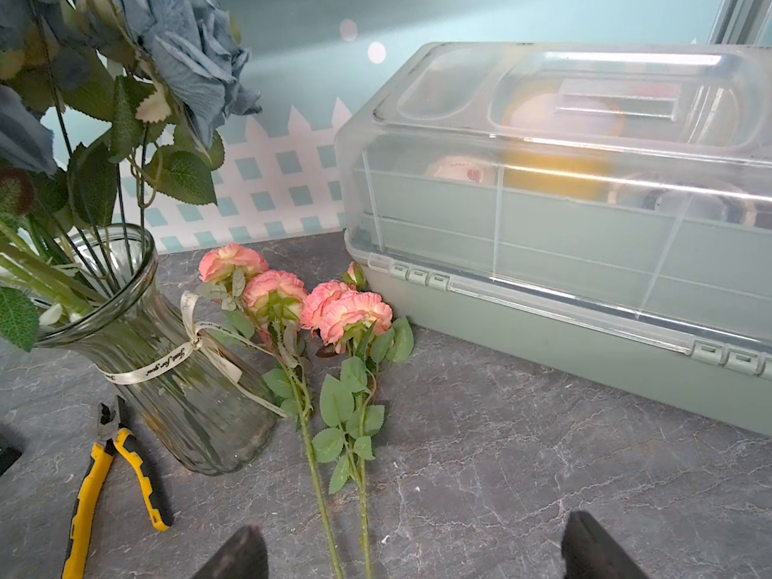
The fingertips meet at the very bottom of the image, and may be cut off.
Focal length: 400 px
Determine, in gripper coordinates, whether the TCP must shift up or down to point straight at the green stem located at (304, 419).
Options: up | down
down
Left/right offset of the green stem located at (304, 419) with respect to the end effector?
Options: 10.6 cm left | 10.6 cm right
10.6 cm left
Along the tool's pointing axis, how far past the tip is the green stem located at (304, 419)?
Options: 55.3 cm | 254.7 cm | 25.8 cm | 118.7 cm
25.8 cm
